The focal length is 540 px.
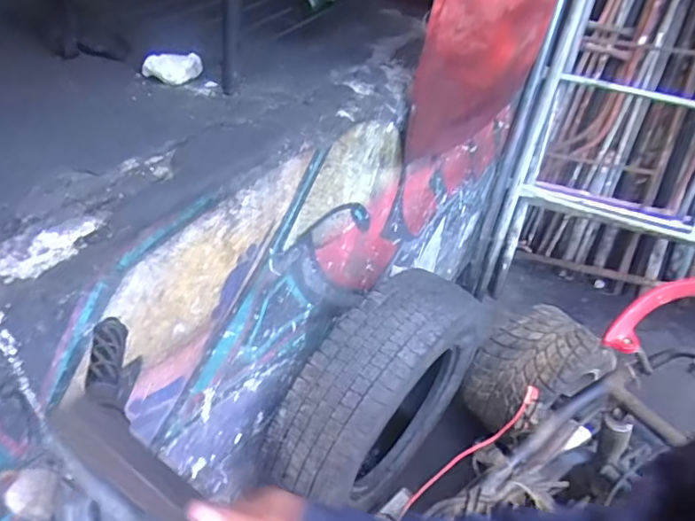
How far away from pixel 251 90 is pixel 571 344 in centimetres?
112.6

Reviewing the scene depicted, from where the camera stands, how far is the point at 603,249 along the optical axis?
2.460m

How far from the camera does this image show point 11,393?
0.604m

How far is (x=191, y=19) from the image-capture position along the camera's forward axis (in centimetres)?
94.4

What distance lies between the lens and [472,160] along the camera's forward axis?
1.926m

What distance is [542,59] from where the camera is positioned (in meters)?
2.000

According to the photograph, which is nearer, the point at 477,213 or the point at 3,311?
the point at 3,311

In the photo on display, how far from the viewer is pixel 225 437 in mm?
1131

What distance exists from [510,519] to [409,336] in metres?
0.688

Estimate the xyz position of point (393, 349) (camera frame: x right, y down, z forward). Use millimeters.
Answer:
(91, 177, 1071)

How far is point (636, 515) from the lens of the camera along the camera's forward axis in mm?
364

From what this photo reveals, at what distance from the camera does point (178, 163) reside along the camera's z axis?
0.755 metres

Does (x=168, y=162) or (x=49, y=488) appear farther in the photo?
(x=168, y=162)

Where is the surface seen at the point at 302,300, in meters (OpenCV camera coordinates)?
(-0.095, 0.086, 1.147)

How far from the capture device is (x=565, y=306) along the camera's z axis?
7.976 feet

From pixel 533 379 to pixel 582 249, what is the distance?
1312 mm

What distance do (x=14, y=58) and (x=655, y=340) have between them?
257.5cm

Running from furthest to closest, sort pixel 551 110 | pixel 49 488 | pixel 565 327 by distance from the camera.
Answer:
pixel 551 110, pixel 565 327, pixel 49 488

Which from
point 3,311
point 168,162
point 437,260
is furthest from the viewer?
point 437,260

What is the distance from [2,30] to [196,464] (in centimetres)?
97.9

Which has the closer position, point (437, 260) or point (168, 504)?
point (168, 504)

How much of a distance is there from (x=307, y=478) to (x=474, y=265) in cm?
146.8

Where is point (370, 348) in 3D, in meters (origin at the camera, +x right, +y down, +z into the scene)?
(0.045, 0.175, 1.071)
